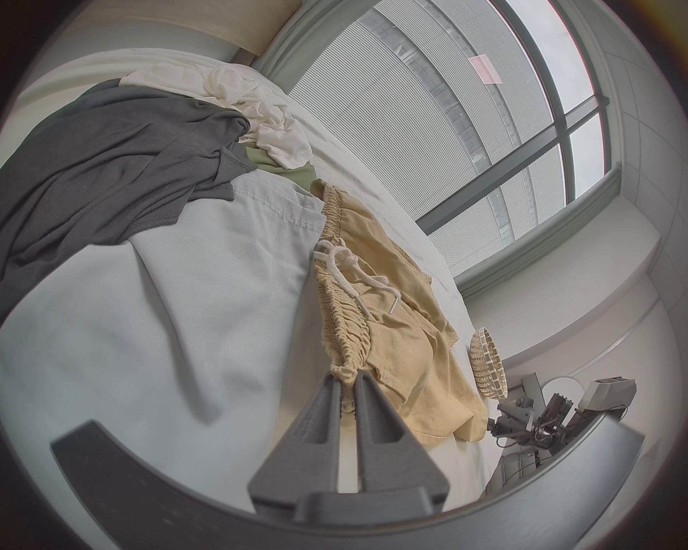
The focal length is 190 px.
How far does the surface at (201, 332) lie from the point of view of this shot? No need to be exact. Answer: The depth is 0.08 metres.
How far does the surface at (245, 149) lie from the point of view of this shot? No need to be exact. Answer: The depth is 0.18 metres.
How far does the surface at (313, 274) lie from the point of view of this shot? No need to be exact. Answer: The depth is 0.19 metres.
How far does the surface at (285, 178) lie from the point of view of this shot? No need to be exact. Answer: The depth is 0.21 metres.
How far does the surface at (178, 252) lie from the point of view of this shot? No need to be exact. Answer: The depth is 0.08 metres.
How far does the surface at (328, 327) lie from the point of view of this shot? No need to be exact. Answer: The depth is 0.10 metres.
